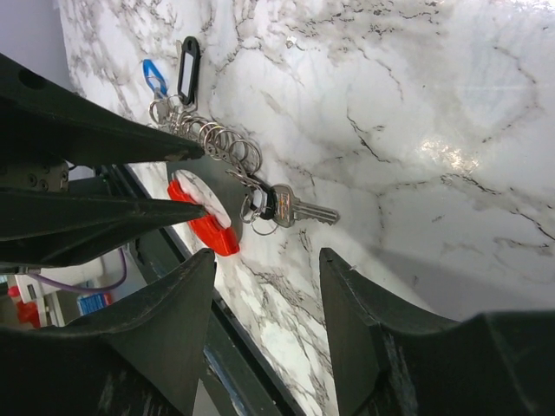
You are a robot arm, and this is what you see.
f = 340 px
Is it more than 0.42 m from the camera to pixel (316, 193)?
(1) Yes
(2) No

(2) No

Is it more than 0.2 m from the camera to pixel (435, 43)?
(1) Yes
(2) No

(2) No

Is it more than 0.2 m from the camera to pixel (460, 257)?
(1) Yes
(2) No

(2) No

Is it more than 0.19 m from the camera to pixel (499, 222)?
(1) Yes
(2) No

(2) No

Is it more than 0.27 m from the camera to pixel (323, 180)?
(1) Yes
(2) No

(2) No

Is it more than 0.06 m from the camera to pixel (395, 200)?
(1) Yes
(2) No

(1) Yes

